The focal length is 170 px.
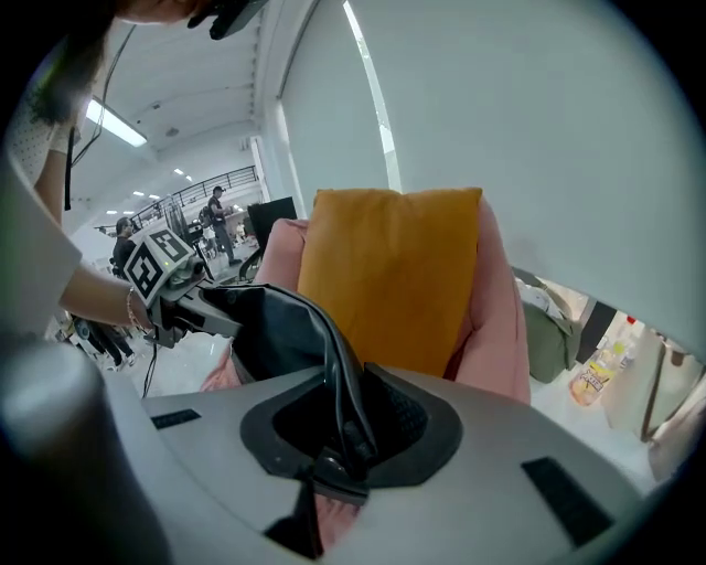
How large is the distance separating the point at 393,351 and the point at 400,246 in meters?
0.178

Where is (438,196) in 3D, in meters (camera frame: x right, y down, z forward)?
(0.155, -0.156, 0.269)

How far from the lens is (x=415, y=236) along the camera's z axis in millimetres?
261

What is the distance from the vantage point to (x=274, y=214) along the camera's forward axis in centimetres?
130.9

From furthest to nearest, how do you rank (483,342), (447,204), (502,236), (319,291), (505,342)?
1. (502,236)
2. (319,291)
3. (447,204)
4. (483,342)
5. (505,342)

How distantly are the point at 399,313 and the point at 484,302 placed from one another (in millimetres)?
152

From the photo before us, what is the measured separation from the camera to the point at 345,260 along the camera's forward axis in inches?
12.00

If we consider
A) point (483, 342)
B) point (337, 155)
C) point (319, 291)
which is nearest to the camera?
point (483, 342)

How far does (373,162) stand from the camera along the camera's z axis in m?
0.759

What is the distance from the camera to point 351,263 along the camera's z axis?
11.79 inches

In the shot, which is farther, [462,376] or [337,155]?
[337,155]

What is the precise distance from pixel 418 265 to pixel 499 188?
43.2cm

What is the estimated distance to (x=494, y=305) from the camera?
230 millimetres

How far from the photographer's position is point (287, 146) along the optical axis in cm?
172.5

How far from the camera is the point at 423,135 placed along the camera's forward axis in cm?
48.4

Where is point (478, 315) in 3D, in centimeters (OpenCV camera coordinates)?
(21.8, 5.9, 25.1)

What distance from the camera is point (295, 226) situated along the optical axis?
53.8 centimetres

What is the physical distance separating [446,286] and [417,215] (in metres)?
0.129

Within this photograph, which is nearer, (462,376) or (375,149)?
(462,376)

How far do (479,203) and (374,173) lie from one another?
69.9 cm

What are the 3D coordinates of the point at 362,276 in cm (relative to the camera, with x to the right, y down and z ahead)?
(1.4, -0.9, 28.8)

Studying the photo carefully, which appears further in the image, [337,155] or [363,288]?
[337,155]

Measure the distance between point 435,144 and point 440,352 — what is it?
2.206 ft
